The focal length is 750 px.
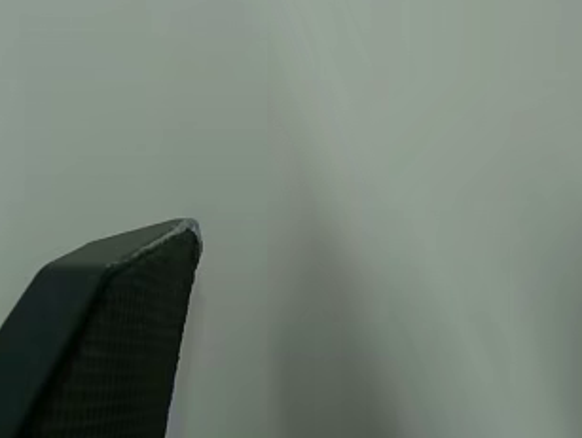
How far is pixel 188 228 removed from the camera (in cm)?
10.1

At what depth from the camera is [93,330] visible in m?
0.071

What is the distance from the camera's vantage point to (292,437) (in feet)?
0.379

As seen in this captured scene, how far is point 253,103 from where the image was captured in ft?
0.468

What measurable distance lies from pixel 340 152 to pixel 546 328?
0.158ft

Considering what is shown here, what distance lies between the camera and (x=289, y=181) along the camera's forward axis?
13.5cm

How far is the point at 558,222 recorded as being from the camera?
12.7 cm

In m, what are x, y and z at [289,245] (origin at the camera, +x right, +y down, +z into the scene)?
(0.000, 0.004, 0.129)

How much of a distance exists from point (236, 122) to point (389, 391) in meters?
0.057

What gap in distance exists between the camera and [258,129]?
0.459ft

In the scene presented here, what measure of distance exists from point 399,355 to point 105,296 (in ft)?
0.196

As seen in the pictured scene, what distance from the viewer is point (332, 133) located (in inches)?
5.46

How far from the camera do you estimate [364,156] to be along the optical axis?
0.136 metres

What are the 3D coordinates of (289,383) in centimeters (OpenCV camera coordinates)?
(0.0, 2.6, 11.9)

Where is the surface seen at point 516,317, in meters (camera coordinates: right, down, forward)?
(0.037, 0.016, 0.121)
